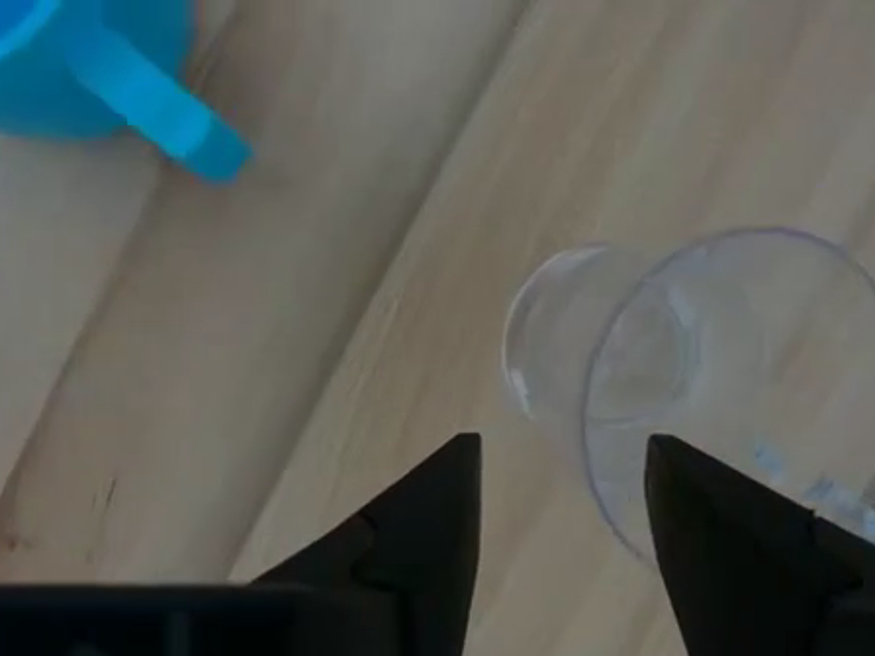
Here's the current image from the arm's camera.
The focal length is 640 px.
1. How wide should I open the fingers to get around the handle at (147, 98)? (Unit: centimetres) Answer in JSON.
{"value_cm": 1.3}
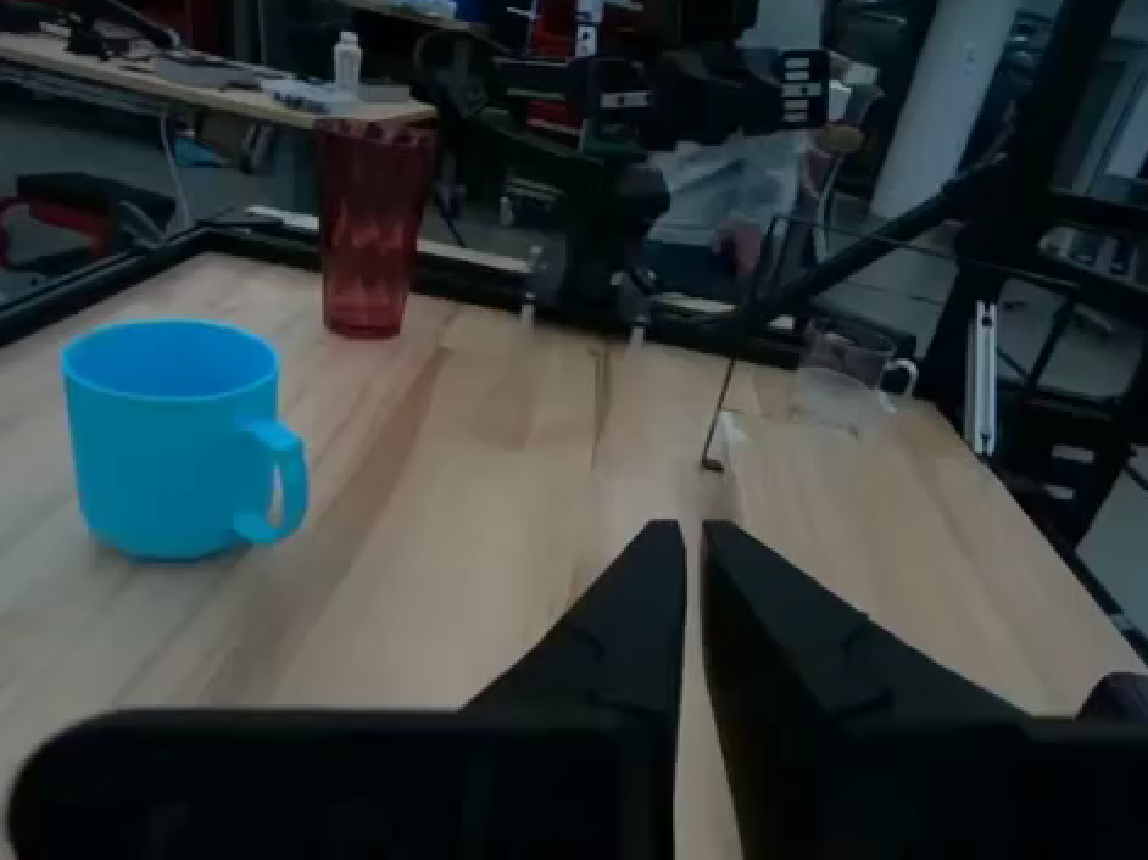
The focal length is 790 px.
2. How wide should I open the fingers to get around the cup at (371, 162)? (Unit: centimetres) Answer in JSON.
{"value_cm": 7.3}
